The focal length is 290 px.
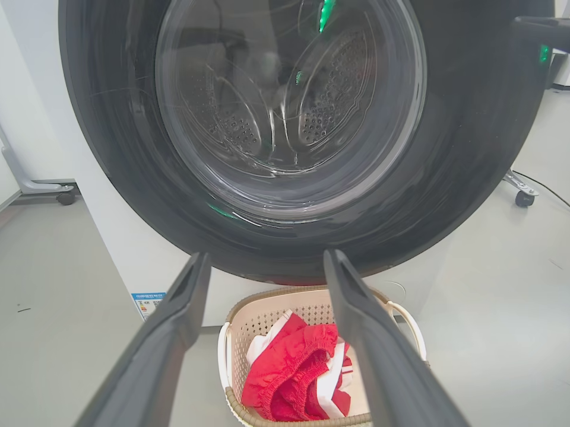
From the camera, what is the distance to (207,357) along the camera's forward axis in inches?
21.58

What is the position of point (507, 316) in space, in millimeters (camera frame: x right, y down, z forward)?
(478, 223, 647)

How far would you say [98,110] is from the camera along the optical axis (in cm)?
29.3

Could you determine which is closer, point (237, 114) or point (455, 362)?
point (237, 114)

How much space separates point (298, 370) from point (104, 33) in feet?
1.533

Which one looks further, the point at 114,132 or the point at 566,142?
the point at 566,142

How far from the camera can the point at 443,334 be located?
0.607 m

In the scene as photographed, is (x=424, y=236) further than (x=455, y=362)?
No

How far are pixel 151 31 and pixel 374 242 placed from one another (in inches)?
14.24

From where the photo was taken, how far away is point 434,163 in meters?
0.342

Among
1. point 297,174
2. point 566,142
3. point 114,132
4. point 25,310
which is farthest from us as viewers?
point 566,142

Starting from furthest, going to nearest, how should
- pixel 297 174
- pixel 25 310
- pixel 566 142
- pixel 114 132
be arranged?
pixel 566 142
pixel 25 310
pixel 297 174
pixel 114 132

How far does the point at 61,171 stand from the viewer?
3.110ft

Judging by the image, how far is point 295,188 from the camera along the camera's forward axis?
1.430 ft

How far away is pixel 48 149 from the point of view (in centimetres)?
90.1

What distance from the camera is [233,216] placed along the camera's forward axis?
40.7 cm

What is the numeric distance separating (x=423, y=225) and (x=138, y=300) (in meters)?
0.494

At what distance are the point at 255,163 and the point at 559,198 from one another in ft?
3.888

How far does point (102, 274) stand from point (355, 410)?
660 millimetres

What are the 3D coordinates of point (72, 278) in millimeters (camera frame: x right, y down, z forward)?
(-554, 172, 710)

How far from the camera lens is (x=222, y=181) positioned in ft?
1.378

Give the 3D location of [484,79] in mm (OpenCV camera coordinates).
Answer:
(190, -128, 282)

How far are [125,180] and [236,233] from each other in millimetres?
161
